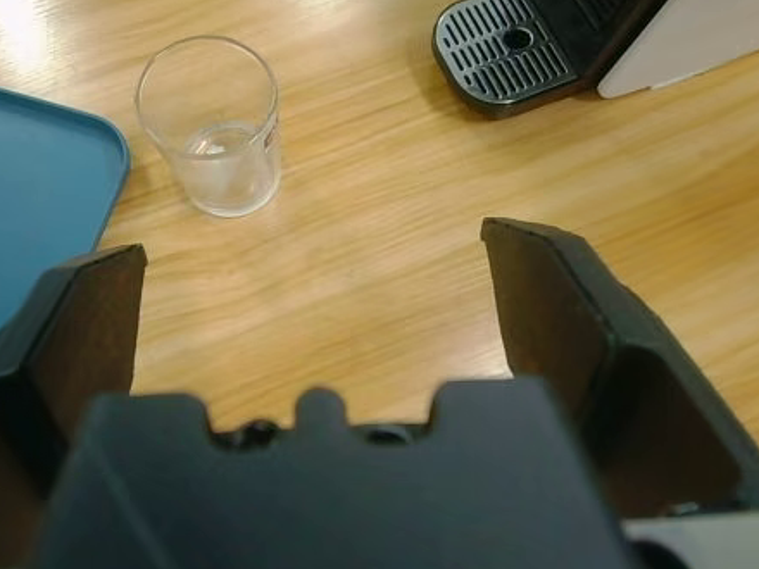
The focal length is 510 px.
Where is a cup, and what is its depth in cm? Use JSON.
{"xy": [209, 95], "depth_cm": 33.2}
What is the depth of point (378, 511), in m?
0.047
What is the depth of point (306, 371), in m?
0.307
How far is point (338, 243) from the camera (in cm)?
32.7
